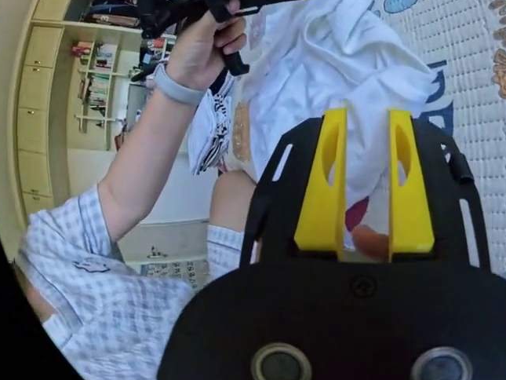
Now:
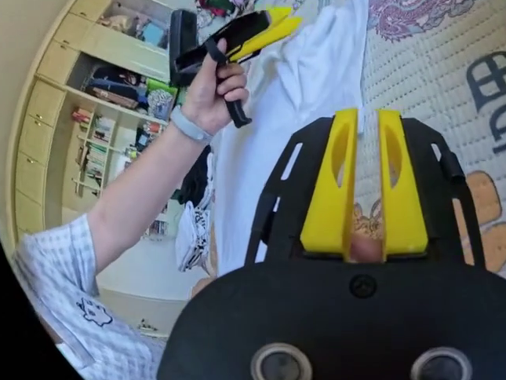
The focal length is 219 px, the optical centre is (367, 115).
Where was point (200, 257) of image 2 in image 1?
[218, 151]
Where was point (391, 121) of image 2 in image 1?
moved
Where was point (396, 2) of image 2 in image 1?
out of view
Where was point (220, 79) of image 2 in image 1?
moved
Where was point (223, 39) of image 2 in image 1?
moved
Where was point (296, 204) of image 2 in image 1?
on the gripper
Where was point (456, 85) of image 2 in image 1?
out of view
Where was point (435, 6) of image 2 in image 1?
out of view
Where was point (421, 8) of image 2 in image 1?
out of view
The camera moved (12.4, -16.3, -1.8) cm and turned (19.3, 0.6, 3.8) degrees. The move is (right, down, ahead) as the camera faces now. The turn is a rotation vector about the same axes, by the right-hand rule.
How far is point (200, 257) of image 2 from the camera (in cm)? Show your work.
Same point in image 1: (218, 151)
Lens distortion: too large to triangulate
Depth ≈ 55.8 cm
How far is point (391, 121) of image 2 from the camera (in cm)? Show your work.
Same point in image 1: it moved, so can't triangulate
Depth ≈ 10.8 cm
